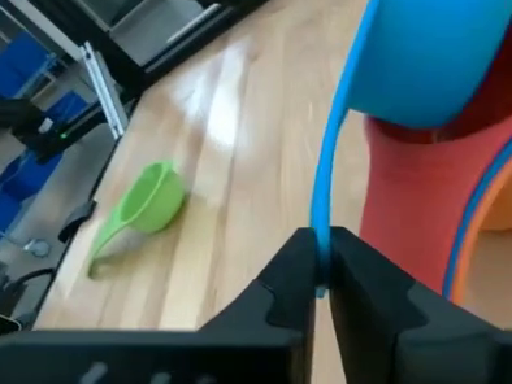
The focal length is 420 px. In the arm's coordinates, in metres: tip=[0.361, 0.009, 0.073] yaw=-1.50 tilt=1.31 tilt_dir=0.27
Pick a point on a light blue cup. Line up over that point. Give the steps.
Light blue cup: at (441, 5)
Where the gripper would land: (443, 366)
Error right in the picture ≈ 0.054 m
Error up in the picture ≈ 0.037 m
Picture right, in the arm's axes = (cos(yaw), sin(yaw)) = (cos(-1.50), sin(-1.50)) = (0.071, -0.997)
Picture up, in the arm's axes = (-sin(yaw), cos(yaw)) = (0.997, 0.071)
Move = error right × picture right + error up × picture up = 0.054 × (0.071, -0.997) + 0.037 × (0.997, 0.071) = (0.041, -0.051) m
Goal = tip + move = (0.361, 0.009) + (0.041, -0.051) = (0.402, -0.042) m
Distance to move = √(0.041² + (-0.051)²) = 0.065 m
Lined up before moving (within 0.02 m)? 0.065 ≥ 0.02, so no
